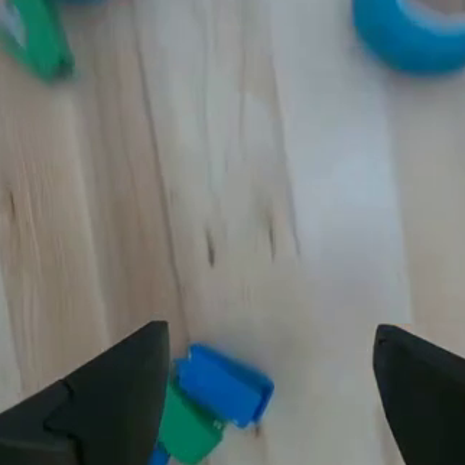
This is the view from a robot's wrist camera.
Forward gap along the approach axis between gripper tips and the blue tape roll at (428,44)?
about 92 mm
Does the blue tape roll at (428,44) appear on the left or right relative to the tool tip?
right
